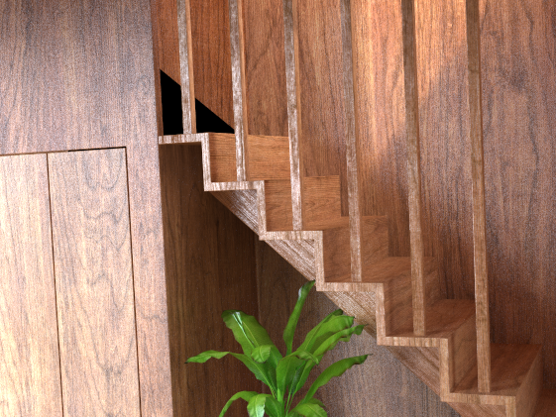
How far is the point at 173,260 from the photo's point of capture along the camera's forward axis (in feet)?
10.7

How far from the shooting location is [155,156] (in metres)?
3.18

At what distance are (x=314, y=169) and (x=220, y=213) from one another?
0.48 metres

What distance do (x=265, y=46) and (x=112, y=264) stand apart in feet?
4.09

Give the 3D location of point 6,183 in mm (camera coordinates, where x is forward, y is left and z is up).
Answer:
(3434, 1071, 98)

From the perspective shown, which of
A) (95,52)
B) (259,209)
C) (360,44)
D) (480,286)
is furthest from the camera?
(360,44)

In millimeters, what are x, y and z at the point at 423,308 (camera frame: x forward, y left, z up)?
(2875, -474, -327)

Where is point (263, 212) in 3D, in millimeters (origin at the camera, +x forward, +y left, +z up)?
(3029, 52, -14)

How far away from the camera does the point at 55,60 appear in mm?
3315

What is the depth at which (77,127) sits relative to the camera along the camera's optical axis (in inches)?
130

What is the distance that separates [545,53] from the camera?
11.3 feet

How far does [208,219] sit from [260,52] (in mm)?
846

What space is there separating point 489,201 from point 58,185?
170 centimetres

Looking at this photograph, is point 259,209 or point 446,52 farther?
point 446,52

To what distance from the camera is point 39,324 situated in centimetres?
341

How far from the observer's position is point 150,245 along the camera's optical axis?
3.20m

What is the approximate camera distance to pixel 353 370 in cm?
381

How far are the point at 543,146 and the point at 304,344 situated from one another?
121 centimetres

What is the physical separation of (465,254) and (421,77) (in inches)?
29.3

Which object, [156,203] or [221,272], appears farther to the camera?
[221,272]

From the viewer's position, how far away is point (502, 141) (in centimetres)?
353

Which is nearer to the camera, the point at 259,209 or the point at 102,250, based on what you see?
the point at 259,209

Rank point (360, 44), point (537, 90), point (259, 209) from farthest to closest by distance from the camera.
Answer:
point (360, 44)
point (537, 90)
point (259, 209)
